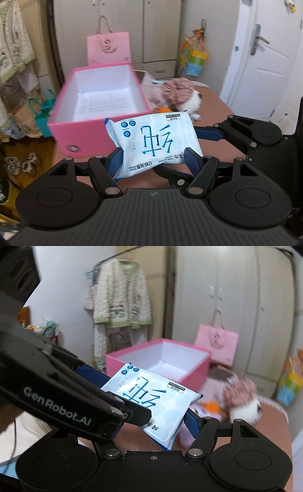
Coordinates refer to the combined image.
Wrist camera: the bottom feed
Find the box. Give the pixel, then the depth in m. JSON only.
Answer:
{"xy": [159, 359], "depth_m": 0.583}

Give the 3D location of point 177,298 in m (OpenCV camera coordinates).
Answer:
(0.207, -0.700, 1.056)

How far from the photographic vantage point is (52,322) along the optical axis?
3.446 feet

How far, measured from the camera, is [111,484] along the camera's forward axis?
0.038 meters

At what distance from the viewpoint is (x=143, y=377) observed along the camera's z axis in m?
0.172

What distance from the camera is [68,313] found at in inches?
48.15

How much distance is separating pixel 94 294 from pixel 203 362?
1.460 meters

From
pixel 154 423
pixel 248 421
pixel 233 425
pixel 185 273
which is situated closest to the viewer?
pixel 233 425

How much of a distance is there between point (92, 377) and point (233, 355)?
98.8 centimetres

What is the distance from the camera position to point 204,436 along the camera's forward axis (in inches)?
2.83

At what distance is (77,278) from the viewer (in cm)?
109.3

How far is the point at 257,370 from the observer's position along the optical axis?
961 mm

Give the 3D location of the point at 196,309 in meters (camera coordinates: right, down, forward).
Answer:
(0.356, -0.582, 1.022)

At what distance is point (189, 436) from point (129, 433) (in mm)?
123

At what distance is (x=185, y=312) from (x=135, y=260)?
2.926 ft

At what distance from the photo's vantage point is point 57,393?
5.2 cm

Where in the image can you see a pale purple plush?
[189,435]

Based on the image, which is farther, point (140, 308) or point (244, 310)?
point (140, 308)

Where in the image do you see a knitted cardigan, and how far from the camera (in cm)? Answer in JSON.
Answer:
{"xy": [121, 301], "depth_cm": 102.1}

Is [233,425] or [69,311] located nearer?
[233,425]
